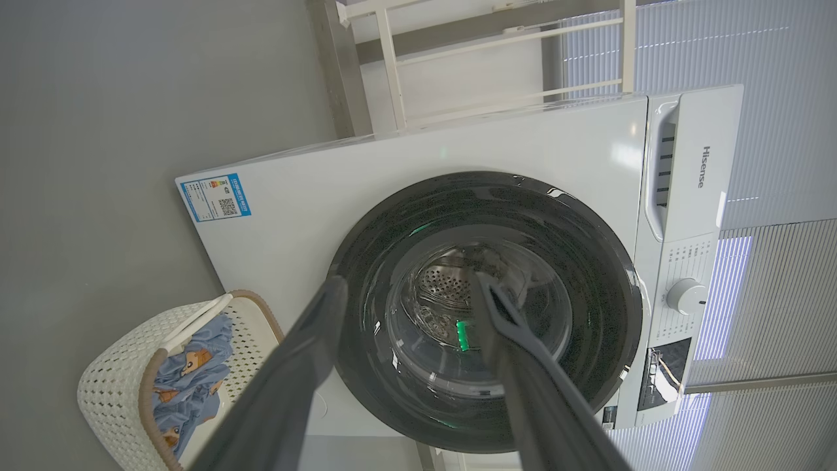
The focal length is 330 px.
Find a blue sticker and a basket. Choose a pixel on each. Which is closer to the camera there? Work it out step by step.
Blue sticker: at (216, 198), depth ≈ 48.5 cm
Basket: at (118, 378), depth ≈ 33.1 cm
Compare the depths: 33.1 < 48.5
Answer: basket
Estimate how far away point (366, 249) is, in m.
0.441
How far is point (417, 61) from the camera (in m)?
1.019
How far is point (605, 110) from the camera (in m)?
0.362
